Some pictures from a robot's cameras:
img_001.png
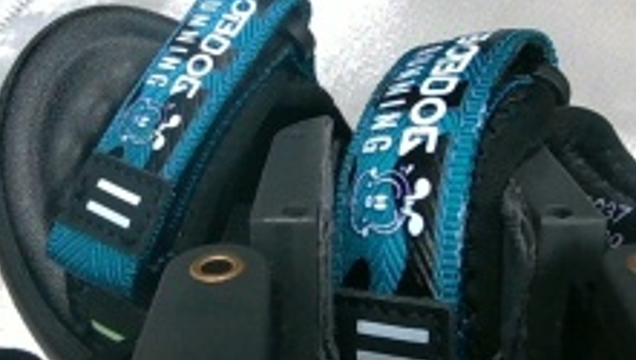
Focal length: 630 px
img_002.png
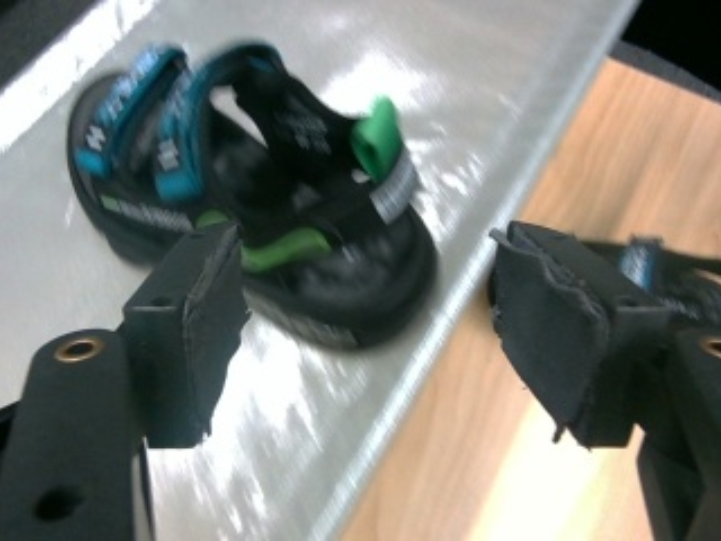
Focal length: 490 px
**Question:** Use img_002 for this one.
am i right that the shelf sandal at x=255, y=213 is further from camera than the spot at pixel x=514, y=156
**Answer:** No.

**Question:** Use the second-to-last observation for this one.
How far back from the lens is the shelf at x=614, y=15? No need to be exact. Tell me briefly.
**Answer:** 8 inches from the camera.

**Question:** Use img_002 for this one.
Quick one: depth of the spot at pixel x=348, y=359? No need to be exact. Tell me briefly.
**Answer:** 8 inches, roughly.

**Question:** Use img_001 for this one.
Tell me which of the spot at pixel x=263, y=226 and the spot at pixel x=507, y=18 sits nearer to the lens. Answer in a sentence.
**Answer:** It looks like the spot at pixel x=263, y=226 is nearer.

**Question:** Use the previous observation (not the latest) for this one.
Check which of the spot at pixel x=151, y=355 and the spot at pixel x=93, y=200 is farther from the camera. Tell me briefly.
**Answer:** Probably the spot at pixel x=93, y=200.

